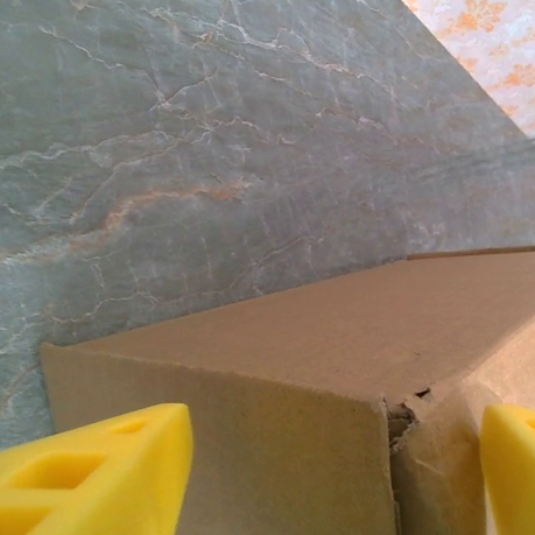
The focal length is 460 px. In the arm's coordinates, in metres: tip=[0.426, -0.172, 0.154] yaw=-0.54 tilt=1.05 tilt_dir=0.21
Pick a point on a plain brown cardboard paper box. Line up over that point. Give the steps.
Plain brown cardboard paper box: pixel (337, 394)
Spot straight below the gripper: (333, 426)
Offset right in the picture ≈ -0.004 m
Offset up in the picture ≈ 0.007 m
Picture right, in the arm's axes = (cos(yaw), sin(yaw)) = (cos(-0.54), sin(-0.54)) = (0.858, -0.514)
Picture up, in the arm's axes = (-sin(yaw), cos(yaw)) = (0.514, 0.858)
Move = offset right × picture right + offset up × picture up = -0.004 × (0.858, -0.514) + 0.007 × (0.514, 0.858) = (0.000, 0.008) m
Goal = tip + move = (0.426, -0.172) + (0.000, 0.008) = (0.426, -0.164) m
Length of the move = √(0.000² + 0.008²) = 0.008 m
Lined up before the move (within 0.02 m)? 0.008 < 0.02, so yes
